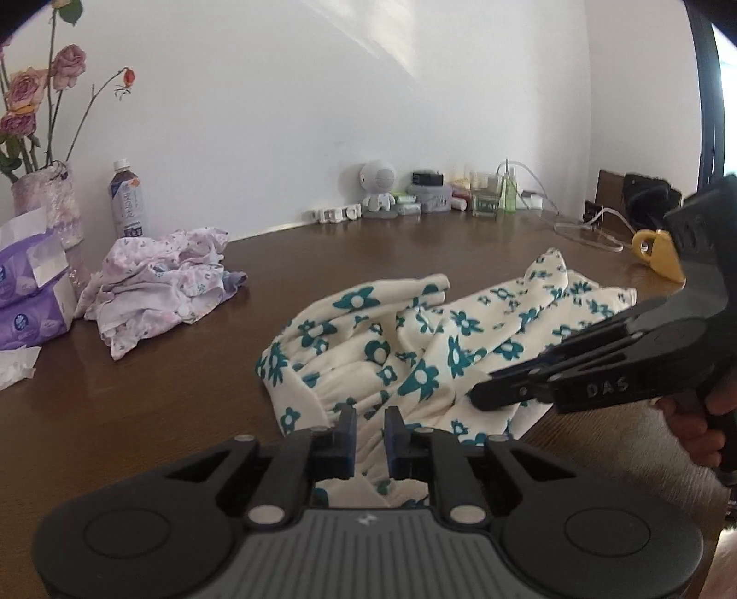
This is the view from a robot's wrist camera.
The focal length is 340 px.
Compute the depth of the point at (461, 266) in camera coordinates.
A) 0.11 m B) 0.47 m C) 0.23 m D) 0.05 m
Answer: B
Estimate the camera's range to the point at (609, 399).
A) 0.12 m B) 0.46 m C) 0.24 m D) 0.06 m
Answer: A
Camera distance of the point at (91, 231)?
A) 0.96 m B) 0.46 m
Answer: B
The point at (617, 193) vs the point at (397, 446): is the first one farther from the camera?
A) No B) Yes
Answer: B
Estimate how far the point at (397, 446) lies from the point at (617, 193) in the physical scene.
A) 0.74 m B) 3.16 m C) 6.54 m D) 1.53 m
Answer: D
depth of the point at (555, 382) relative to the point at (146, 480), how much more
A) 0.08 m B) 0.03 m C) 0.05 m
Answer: A
